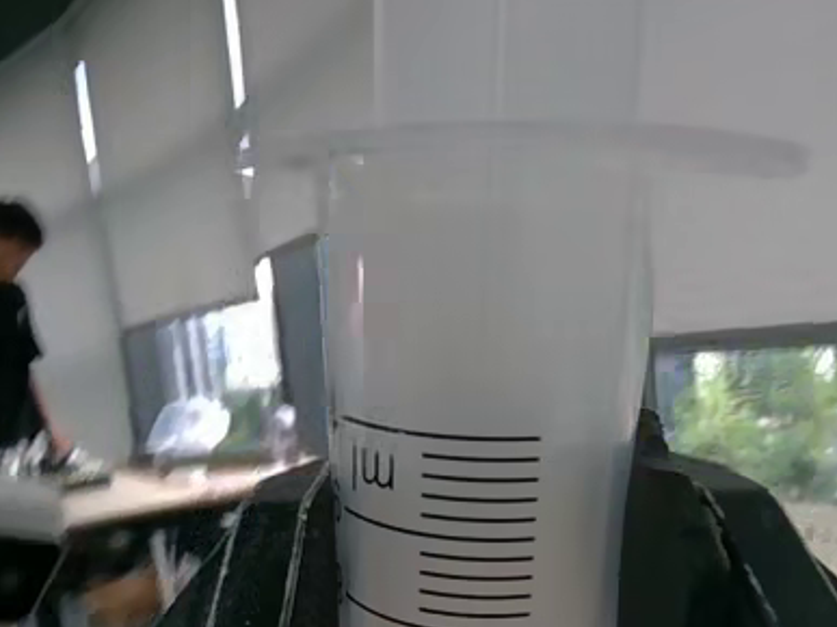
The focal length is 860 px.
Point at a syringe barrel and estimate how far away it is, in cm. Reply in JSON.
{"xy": [487, 267], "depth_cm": 7.7}
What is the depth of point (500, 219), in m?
0.076
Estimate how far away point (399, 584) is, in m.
0.084
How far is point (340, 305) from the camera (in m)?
0.088
